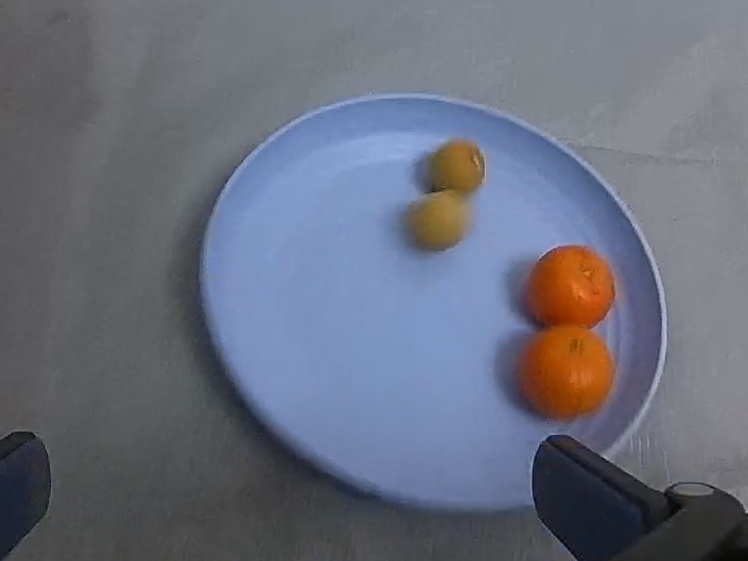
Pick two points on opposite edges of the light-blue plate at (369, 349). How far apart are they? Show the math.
Actual size ≈ 19.3 cm
Edge pixels: (226, 183), (639, 419)
Size in pixels = √((639 - 226)² + (419 - 183)²) = 476 px
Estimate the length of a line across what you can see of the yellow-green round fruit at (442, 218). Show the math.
Actual size ≈ 2.8 cm
Edge pixels: (410, 235), (467, 206)
Size in pixels = √((467 - 410)² + (235 - 206)²) = 64 px
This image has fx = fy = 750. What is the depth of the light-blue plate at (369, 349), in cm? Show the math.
Distance from the camera = focal length × actual size / size in pixels = 750 × 19.3 / 476 = 30.4 cm
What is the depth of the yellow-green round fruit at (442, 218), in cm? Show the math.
Distance from the camera = focal length × actual size / size in pixels = 750 × 2.8 / 64 = 32.8 cm
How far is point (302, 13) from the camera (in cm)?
41.0
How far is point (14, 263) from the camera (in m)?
0.280
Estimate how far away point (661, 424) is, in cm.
28.5
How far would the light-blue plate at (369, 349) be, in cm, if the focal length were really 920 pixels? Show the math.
Distance from the camera = focal length × actual size / size in pixels = 920 × 19.3 / 476 = 37.3 cm
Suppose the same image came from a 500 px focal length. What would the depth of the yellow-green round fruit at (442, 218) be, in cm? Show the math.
Distance from the camera = focal length × actual size / size in pixels = 500 × 2.8 / 64 = 21.9 cm
